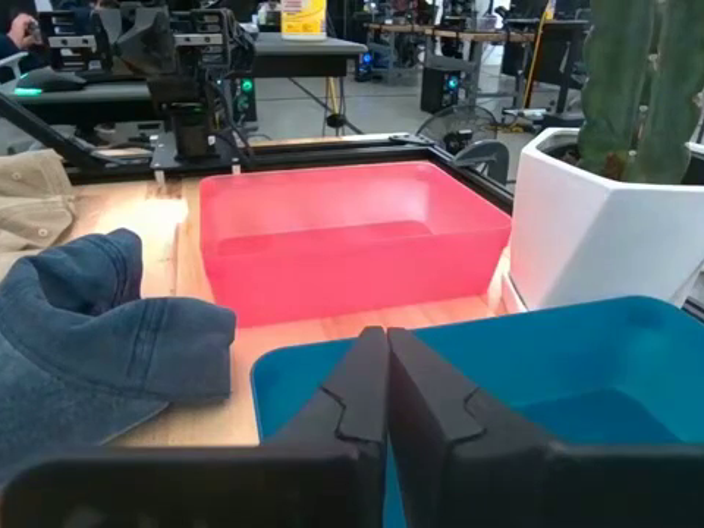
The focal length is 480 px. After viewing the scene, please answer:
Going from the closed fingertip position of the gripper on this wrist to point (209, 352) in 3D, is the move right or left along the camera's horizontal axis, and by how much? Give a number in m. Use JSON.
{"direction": "left", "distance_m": 0.099}

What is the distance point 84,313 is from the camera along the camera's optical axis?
0.30 m

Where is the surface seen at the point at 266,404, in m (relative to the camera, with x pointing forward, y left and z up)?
(0.218, 0.040, -0.065)

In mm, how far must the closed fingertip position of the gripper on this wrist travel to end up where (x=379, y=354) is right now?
22

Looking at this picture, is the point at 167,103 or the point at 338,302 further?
the point at 167,103

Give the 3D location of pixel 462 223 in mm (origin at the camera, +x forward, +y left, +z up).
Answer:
(477, -111, 40)

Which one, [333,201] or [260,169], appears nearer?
[333,201]

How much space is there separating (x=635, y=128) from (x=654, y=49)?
0.04 meters

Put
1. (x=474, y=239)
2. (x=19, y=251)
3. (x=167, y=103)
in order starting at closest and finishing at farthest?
(x=474, y=239) → (x=19, y=251) → (x=167, y=103)

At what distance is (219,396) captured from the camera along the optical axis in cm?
30.3

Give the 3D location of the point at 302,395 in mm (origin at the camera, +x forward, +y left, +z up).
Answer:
(229, 24, -63)

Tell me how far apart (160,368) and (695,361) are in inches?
12.18

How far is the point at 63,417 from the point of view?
254mm

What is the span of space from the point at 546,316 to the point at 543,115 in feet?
14.12

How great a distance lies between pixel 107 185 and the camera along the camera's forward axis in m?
0.66

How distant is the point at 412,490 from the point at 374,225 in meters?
0.48

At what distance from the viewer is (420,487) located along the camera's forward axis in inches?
2.96

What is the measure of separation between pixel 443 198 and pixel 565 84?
13.983 ft

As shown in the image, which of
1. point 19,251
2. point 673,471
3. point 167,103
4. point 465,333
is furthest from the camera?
point 167,103

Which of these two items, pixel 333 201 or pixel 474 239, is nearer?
pixel 474 239

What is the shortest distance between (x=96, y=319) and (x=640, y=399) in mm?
337

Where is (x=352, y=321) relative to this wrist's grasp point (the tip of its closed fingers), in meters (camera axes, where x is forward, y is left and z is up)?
(0.277, 0.008, -0.028)

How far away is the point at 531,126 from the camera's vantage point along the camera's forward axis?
413.4 centimetres

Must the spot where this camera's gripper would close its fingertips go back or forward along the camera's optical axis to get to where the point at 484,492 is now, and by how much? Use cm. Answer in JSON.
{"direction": "back", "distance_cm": 5.7}

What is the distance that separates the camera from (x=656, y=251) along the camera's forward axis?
29.5cm

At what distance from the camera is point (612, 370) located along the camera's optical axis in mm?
313

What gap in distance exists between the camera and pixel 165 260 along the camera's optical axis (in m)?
0.47
